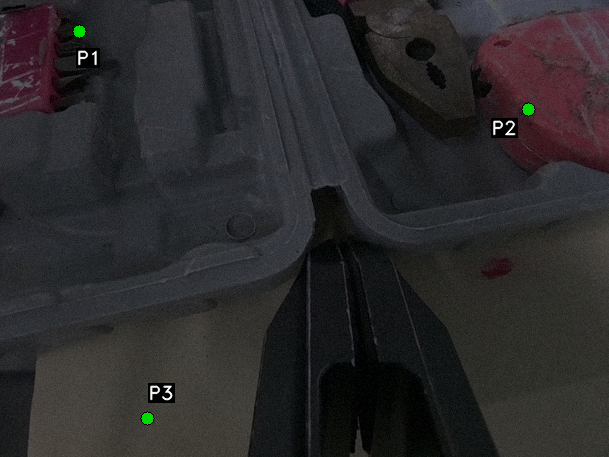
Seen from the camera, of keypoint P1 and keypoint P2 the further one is keypoint P1.
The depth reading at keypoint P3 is 89 millimeters.
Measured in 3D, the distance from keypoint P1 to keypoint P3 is 123 millimeters.
